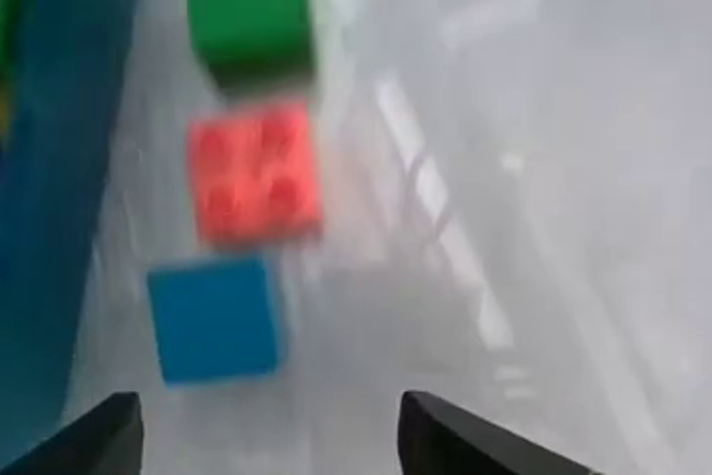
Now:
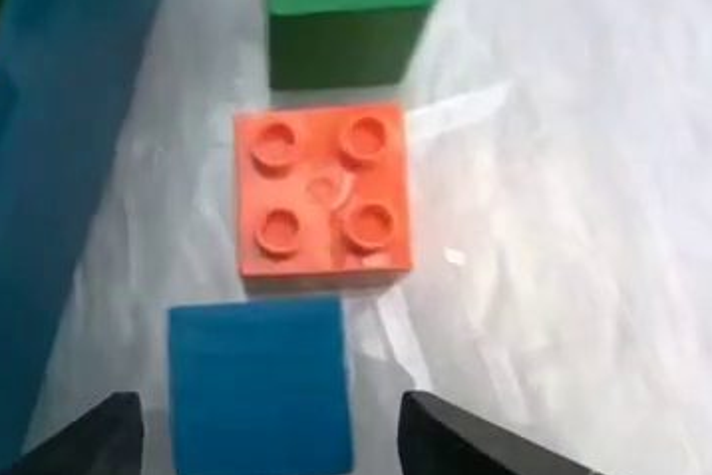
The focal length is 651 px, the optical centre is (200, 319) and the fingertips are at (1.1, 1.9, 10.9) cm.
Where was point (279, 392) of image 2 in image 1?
[224, 320]
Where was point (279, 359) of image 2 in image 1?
[221, 298]
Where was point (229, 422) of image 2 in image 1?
[195, 343]
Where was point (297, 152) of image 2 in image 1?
[229, 149]
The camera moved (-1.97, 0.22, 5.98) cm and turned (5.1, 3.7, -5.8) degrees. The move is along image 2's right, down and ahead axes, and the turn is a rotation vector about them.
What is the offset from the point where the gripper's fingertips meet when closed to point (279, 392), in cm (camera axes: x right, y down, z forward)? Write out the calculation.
Same point in image 1: (224, 320)
Lens distortion: small
Corrected for the turn = (224, 320) rotated by (-5.1, -3.7, 5.8) degrees = (179, 378)
Parallax in x = 179 - 279 = -100 px
Pixels from centre = 179 - 200 = -21 px
Depth = (focal length * move right - pixels from centre * move ahead) / parallax = (651 * (-1.97) - (-21) * 5.98) / (-100) = (-1282.47 - (-125.58)) / (-100) = -1156.89 / (-100) = 11.6 cm
Right of the camera = (x - centre x) * depth / focal length = (279 - 200) * 11.6 / 651 = 1.4 cm
Down from the camera = (y - centre y) * depth / focal length = (392 - 319) * 11.6 / 651 = 1.3 cm
From the fingertips = (right, down, depth) - fingertips = (1.4, 1.3, 11.6) - (1.1, 1.9, 10.9) = (0.3, -0.6, 0.7) cm
Between the fingers? maybe
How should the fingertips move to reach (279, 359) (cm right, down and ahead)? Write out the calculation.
Same point in image 1: (221, 298)
Lens distortion: small
Corrected for the turn = (221, 298) rotated by (-5.1, -3.7, 5.8) degrees = (178, 356)
Parallax in x = 178 - 279 = -101 px
Pixels from centre = 178 - 200 = -22 px
Depth = (focal length * move right - pixels from centre * move ahead) / parallax = (651 * (-1.97) - (-22) * 5.98) / (-101) = (-1282.47 - (-131.56)) / (-101) = -1150.91 / (-101) = 11.4 cm
Right of the camera = (x - centre x) * depth / focal length = (279 - 200) * 11.4 / 651 = 1.4 cm
Down from the camera = (y - centre y) * depth / focal length = (359 - 319) * 11.4 / 651 = 0.7 cm
From the fingertips = (right, down, depth) - fingertips = (1.4, 0.7, 11.4) - (1.1, 1.9, 10.9) = (0.3, -1.2, 0.5) cm
Between the fingers? maybe
